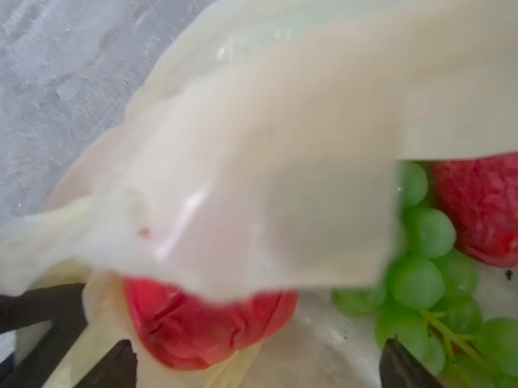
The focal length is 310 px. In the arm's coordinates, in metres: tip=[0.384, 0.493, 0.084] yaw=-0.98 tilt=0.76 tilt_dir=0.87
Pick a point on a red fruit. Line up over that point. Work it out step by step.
Red fruit: at (510, 198)
Spot straight below the gripper: (260, 347)
Error right in the image: about 0.087 m
Error up in the image: about 0.045 m
Image right, in the arm's axes = (cos(yaw), sin(yaw)) = (cos(-0.98), sin(-0.98)) = (0.557, -0.830)
Image up, in the arm's axes = (-sin(yaw), cos(yaw)) = (0.830, 0.557)
Move = error right * image right + error up * image up = 0.087 * (0.557, -0.830) + 0.045 * (0.830, 0.557) = (0.086, -0.047) m
Target = tip + move = (0.384, 0.493) + (0.086, -0.047) = (0.470, 0.446) m
Length of the move = sqrt(0.086^2 + (-0.047)^2) = 0.098 m
Lined up before moving (within 0.02 m)? 0.098 >= 0.02, so no
